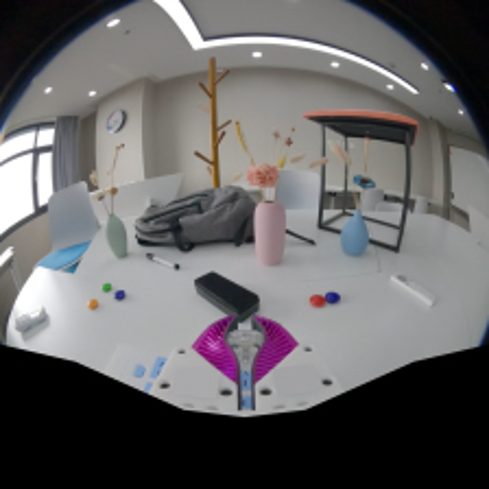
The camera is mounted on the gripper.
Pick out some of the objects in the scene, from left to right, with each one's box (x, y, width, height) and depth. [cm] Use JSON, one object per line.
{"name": "green vase", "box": [105, 214, 22, 44], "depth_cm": 50.1}
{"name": "gray backpack", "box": [135, 186, 120, 65], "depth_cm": 57.8}
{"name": "pink vase", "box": [253, 201, 33, 65], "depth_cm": 43.8}
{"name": "red ball", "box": [310, 295, 15, 13], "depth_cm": 32.3}
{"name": "black metal frame stand", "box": [312, 118, 105, 135], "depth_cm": 54.7}
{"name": "blue ball", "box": [325, 293, 16, 10], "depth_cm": 32.8}
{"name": "blue vase", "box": [341, 210, 28, 45], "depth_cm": 47.5}

